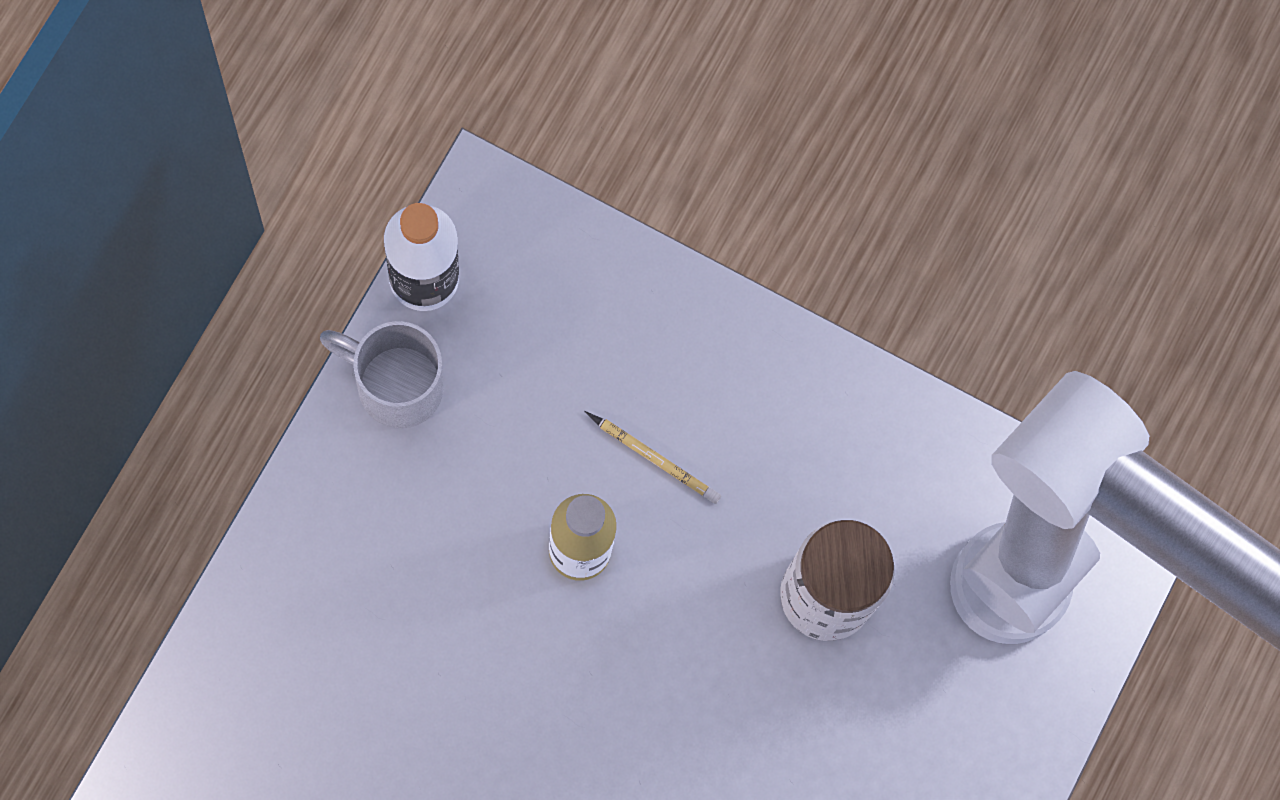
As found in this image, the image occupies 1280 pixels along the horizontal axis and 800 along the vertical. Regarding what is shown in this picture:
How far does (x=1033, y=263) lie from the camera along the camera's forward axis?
310.9 centimetres

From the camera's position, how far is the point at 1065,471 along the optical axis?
1.831 meters

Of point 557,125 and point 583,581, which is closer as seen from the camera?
point 583,581

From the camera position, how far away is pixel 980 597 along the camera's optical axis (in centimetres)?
217.5

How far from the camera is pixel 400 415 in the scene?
87.06 inches

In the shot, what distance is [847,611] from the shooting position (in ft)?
6.890

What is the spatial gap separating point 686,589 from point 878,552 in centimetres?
20.0

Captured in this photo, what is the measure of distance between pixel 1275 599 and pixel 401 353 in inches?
30.54

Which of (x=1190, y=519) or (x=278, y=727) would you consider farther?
(x=278, y=727)

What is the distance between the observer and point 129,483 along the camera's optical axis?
299.5cm

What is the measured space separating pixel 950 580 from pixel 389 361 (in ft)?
1.640

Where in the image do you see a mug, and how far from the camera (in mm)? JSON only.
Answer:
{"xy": [393, 371], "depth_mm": 2263}

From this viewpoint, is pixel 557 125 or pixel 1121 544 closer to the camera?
pixel 1121 544

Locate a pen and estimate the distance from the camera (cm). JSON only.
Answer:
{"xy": [656, 458], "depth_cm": 225.2}

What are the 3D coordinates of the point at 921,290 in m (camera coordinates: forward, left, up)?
(3.094, -0.321, 0.125)

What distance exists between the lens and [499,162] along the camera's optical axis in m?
2.316

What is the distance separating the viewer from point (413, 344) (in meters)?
2.250

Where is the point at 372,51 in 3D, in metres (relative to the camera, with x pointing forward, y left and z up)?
(3.128, 0.308, 0.401)

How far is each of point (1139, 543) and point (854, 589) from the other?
0.978 ft
